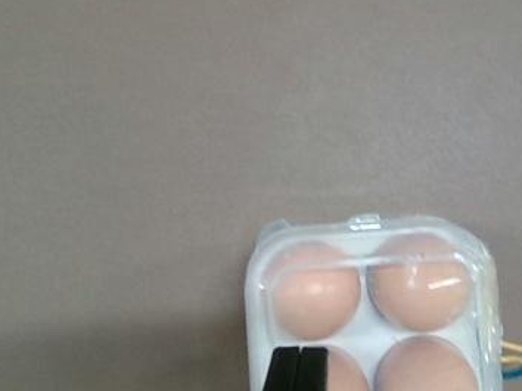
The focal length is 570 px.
Ignore everything else; how wide is the egg at column 422, row 289 (cm)? Number only.
=> 4.2
